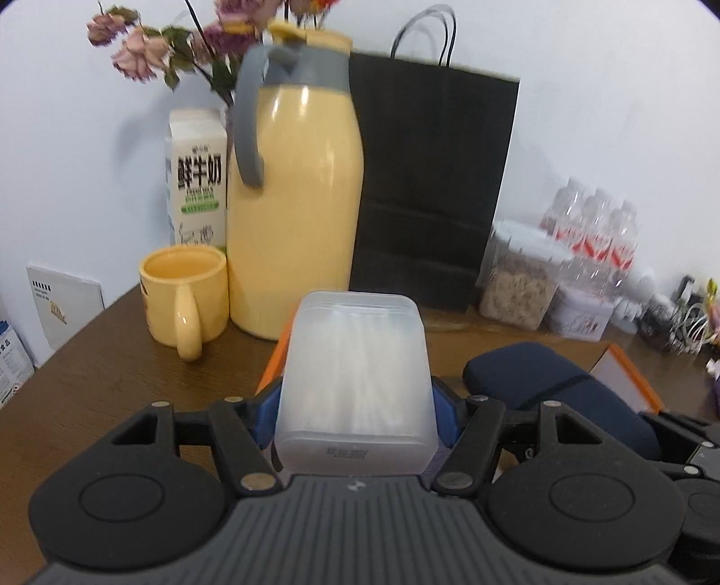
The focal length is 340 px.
- Pixel (x=397, y=71): how much farther than pixel (x=146, y=542)? Measure in centimeters.
= 30.8
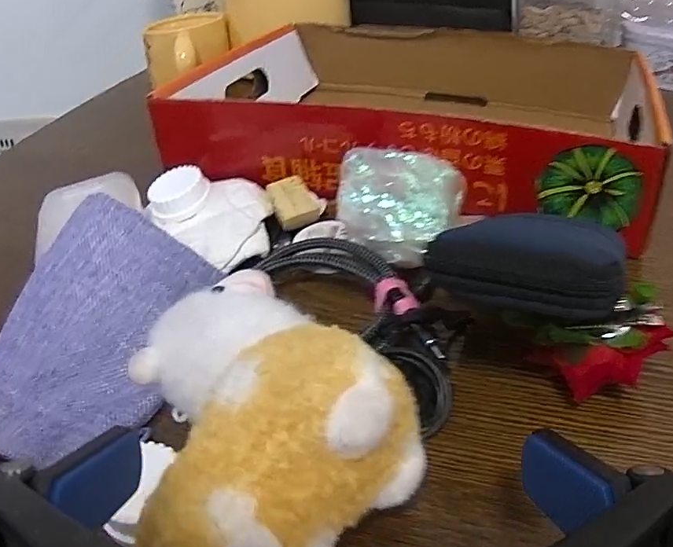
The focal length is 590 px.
- Pixel (x=143, y=262): how much farther than pixel (x=475, y=531)? Measure in centimeters.
= 9.3
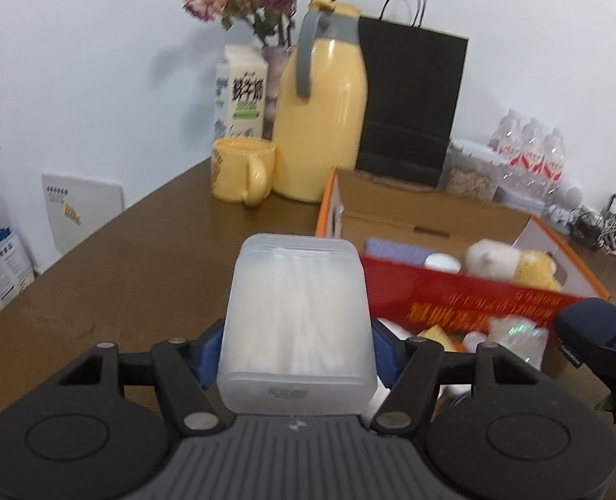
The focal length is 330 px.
- Pixel (x=470, y=83): how much farther than pixel (x=351, y=313)? Measure in centimeters.
= 44.5
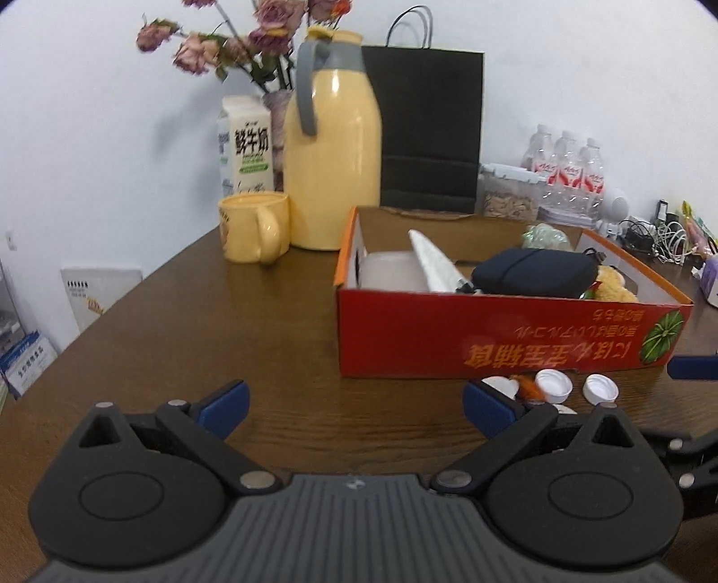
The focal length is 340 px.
- Pixel (x=454, y=417): how much farther than pixel (x=515, y=443)? Measure in centimeters.
= 12.5
